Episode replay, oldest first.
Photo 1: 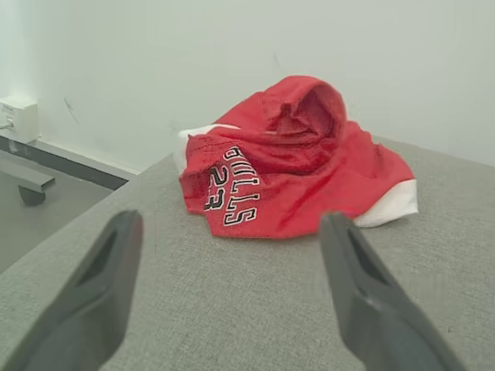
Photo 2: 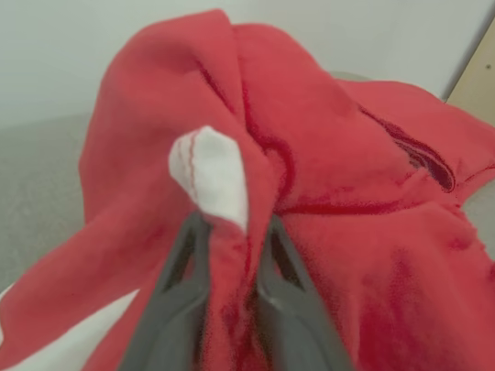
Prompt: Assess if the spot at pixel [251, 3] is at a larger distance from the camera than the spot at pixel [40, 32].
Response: yes

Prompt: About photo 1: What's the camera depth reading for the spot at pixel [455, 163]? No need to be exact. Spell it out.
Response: forty-nine centimetres

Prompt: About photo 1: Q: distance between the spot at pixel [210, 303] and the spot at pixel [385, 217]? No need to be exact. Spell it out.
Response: sixteen centimetres

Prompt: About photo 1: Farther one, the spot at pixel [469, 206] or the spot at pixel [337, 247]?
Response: the spot at pixel [469, 206]

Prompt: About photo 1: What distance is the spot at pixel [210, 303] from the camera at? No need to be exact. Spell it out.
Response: twenty-eight centimetres

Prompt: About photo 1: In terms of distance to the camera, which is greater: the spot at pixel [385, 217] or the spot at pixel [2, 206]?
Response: the spot at pixel [2, 206]

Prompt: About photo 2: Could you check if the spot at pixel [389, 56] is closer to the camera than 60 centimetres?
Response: no

